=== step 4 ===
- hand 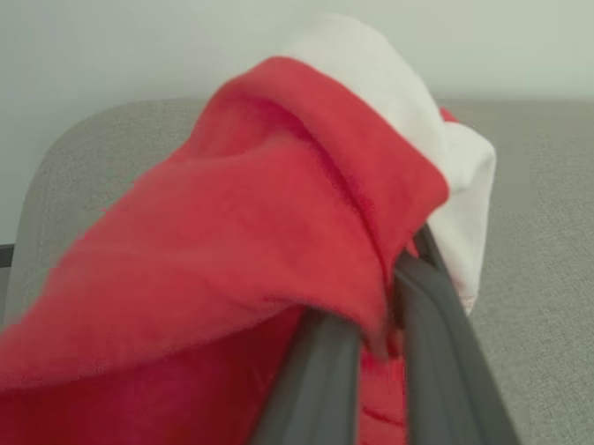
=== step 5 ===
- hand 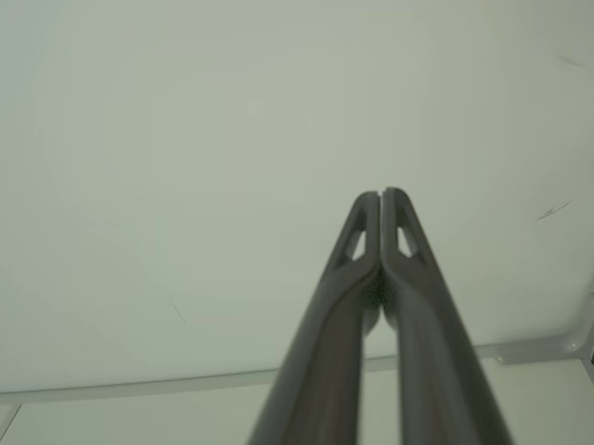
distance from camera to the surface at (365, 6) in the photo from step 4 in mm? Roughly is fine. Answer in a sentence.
The surface at (365, 6) in the photo from step 4 is at a depth of 369 mm.

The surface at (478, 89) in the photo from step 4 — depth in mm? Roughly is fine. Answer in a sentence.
The estimated depth of the surface at (478, 89) in the photo from step 4 from the camera is 433 mm.

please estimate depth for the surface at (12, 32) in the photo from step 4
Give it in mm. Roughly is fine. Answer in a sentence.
The range from the camera to the surface at (12, 32) in the photo from step 4 is 395 mm.

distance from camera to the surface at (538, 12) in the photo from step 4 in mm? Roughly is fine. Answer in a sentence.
The distance between the camera and the surface at (538, 12) in the photo from step 4 comes out to 369 mm.

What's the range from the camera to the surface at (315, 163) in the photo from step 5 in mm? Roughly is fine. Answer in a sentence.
The estimated depth of the surface at (315, 163) in the photo from step 5 from the camera is 624 mm.

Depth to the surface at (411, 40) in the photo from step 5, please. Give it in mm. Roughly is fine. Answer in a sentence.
Along the camera's viewing axis, the surface at (411, 40) in the photo from step 5 is 524 mm out.

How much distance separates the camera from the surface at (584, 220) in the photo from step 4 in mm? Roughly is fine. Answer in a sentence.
The distance between the lens and the surface at (584, 220) in the photo from step 4 is 343 mm.

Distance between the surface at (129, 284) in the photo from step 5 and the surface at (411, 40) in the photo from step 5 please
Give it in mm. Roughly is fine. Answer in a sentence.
The surface at (411, 40) in the photo from step 5 lies at a distance from the surface at (129, 284) in the photo from step 5 of about 578 mm.

